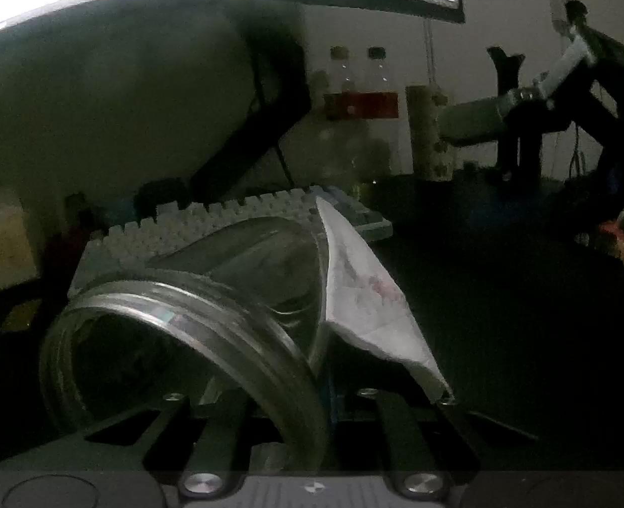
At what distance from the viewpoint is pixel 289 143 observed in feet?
1.886

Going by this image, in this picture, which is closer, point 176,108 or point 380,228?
point 380,228

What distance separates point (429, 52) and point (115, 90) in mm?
558

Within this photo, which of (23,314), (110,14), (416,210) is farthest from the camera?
(416,210)

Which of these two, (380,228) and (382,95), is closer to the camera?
(380,228)

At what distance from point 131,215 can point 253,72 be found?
0.922 ft

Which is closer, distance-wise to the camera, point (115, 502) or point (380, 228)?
point (115, 502)

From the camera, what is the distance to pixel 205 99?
508 millimetres

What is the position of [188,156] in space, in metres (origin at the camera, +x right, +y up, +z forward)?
(-0.183, 0.146, 0.525)

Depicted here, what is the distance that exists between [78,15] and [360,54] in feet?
1.446

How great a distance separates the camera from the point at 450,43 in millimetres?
641

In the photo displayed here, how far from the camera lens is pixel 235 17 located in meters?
0.478

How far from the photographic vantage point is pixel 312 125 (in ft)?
1.907

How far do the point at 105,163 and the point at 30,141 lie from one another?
129 mm

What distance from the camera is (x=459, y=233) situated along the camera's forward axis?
0.402 m

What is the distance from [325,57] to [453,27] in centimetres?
31.3

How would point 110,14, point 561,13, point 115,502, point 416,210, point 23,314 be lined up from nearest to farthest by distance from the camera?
1. point 115,502
2. point 110,14
3. point 23,314
4. point 416,210
5. point 561,13

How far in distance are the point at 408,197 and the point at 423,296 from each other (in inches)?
11.21

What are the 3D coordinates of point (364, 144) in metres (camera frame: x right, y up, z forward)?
(0.090, 0.190, 0.627)

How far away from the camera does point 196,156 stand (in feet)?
1.737

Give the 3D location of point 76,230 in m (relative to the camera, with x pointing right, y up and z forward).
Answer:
(-0.300, 0.036, 0.411)

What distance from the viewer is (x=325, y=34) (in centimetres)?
54.7

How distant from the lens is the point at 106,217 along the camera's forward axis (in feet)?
1.352
